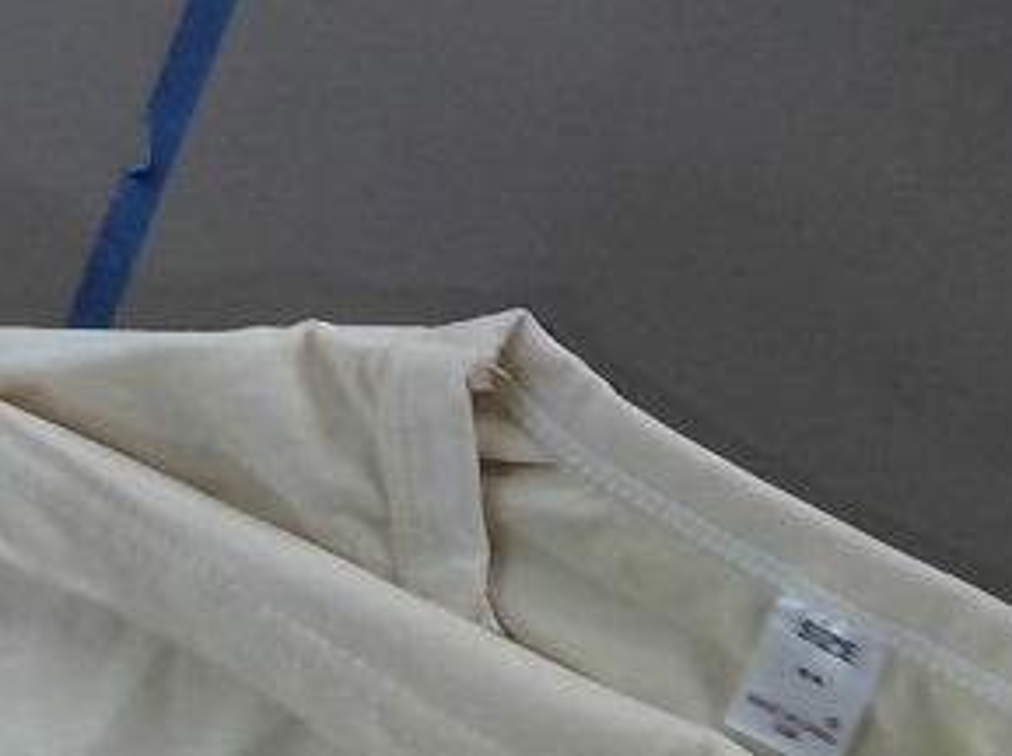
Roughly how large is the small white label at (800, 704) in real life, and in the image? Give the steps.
True size ≈ 2.5 cm
Endpoints: (781, 750), (836, 622)
Apparent size = √((836 − 781)² + (750 − 622)²) = 139 px
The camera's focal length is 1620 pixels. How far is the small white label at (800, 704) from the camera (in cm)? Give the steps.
Depth = focal length × true size ÷ apparent size = 1620 × 2.5 ÷ 139 = 29.1 cm
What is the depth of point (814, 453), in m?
0.281
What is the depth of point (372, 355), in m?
0.288
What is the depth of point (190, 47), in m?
0.319
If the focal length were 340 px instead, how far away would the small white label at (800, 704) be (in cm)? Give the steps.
Depth = focal length × true size ÷ apparent size = 340 × 2.5 ÷ 139 = 6.1 cm
